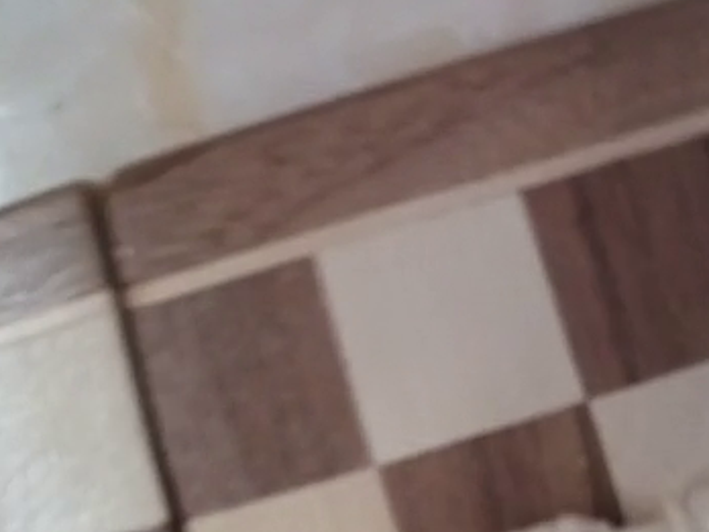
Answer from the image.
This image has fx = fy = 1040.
The distance between the lens and the spot at (245,41) is 0.179 m.
A string stretched from the spot at (78,528) to the spot at (657,335) would measure 0.086 m.
The depth at the spot at (300,445) is 0.143 m.
Comparing how far the spot at (286,488) and the spot at (469,17) are from the camera, the nearer is the spot at (286,488).
By my estimate, the spot at (657,335) is 0.137 m from the camera.
